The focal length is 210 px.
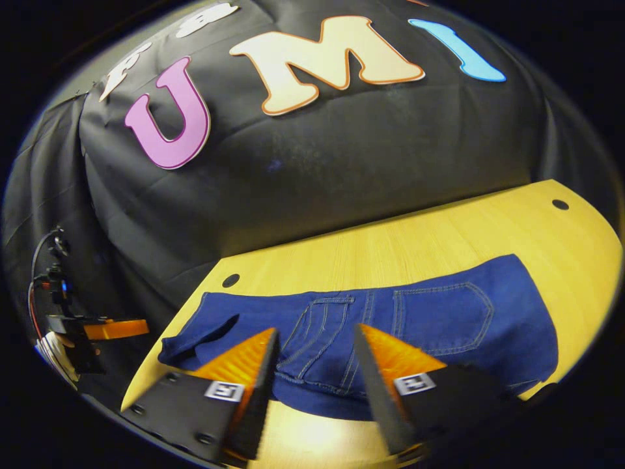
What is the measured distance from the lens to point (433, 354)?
15.0 cm

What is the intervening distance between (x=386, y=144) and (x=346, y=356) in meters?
0.42

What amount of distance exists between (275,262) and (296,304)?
0.655ft

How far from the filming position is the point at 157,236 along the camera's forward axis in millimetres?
583

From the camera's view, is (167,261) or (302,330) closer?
(302,330)

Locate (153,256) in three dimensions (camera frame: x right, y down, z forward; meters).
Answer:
(-0.632, 0.096, 0.646)

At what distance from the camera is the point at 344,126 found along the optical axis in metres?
0.36

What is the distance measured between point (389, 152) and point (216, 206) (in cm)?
43.8

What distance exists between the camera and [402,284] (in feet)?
0.95

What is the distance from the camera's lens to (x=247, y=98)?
1.107 ft

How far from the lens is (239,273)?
0.52m

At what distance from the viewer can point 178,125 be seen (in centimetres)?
36.1

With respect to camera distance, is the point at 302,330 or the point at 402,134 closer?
the point at 302,330

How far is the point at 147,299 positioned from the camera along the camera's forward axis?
0.70 m

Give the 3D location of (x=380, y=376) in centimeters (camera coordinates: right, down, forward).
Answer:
(3.2, 7.5, 7.2)

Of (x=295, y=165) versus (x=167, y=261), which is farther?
(x=167, y=261)

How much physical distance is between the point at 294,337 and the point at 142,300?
2.973 feet

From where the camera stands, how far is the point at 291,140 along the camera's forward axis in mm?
385

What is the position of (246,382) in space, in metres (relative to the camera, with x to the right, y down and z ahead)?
(-0.031, 0.076, 0.069)

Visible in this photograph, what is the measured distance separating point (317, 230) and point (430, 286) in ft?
1.06

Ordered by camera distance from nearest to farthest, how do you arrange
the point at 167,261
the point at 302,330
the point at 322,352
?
1. the point at 322,352
2. the point at 302,330
3. the point at 167,261

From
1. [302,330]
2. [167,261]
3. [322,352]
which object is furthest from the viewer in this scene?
[167,261]

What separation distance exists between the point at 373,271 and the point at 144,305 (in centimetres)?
99.6
